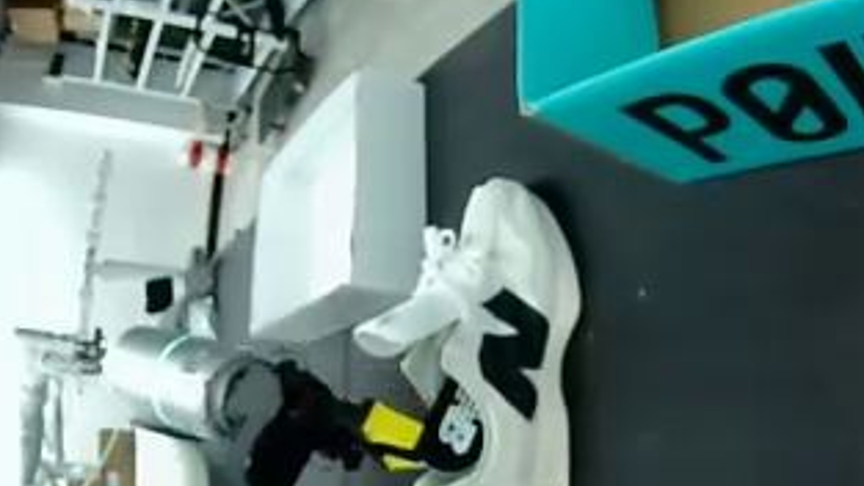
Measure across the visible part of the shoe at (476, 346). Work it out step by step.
True span: about 16.5 cm
Edges: (360, 346), (564, 346)
Span in pixels = 564 - 360 = 204 px
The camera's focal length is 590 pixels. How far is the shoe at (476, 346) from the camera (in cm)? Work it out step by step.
Depth = focal length * true span / span in pixels = 590 * 16.5 / 204 = 47.7 cm
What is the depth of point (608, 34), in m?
0.374
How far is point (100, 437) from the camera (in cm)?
376.4
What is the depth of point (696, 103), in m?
0.274
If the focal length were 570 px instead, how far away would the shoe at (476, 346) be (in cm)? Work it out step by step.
Depth = focal length * true span / span in pixels = 570 * 16.5 / 204 = 46.1 cm
